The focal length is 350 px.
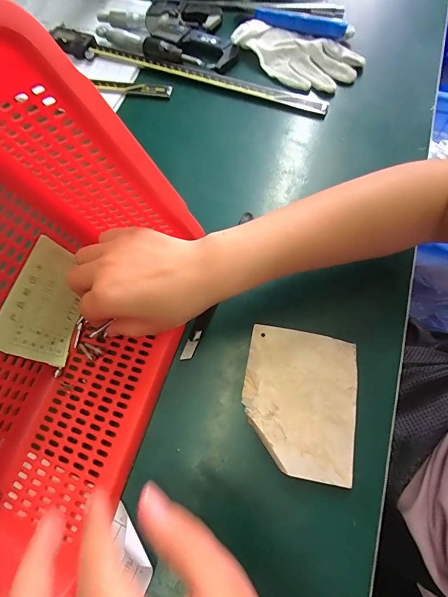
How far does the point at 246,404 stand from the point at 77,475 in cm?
14.1

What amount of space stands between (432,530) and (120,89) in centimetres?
56.4

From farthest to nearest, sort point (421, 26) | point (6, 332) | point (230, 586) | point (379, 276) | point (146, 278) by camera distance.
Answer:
point (421, 26)
point (379, 276)
point (6, 332)
point (146, 278)
point (230, 586)

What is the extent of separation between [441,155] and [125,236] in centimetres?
67.9

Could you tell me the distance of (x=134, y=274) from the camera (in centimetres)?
24.3

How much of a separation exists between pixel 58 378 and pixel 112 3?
492 mm

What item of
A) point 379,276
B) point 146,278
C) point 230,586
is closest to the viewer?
point 230,586

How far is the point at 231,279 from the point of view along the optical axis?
0.797 feet

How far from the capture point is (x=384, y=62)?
40.8 cm

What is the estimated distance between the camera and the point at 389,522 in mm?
308

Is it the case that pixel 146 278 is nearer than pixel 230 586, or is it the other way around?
pixel 230 586

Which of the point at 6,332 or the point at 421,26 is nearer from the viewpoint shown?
the point at 6,332

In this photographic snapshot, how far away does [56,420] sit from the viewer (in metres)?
0.291

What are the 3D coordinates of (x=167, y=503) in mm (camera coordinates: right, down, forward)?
(-27, 100, 170)

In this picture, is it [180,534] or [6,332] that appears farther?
[6,332]

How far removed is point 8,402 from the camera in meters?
0.279

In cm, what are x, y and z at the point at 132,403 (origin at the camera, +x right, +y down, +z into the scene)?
(-7.4, 8.5, 28.2)

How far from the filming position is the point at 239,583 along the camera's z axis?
0.154 metres

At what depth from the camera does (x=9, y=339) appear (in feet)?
0.896

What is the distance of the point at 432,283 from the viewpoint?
70.0 cm

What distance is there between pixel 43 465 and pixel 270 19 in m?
0.535

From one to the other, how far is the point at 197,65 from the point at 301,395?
39.5cm

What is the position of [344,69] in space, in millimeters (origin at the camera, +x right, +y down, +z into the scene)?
(139, -264, 402)
